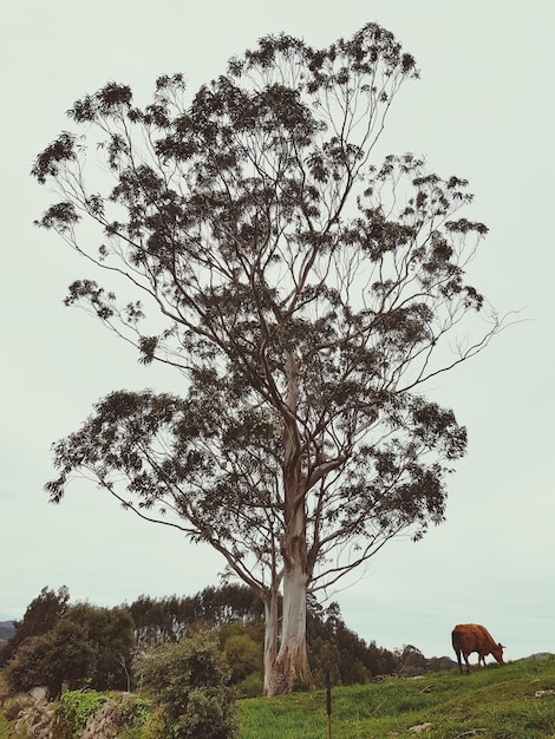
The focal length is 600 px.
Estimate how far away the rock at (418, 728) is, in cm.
860.2
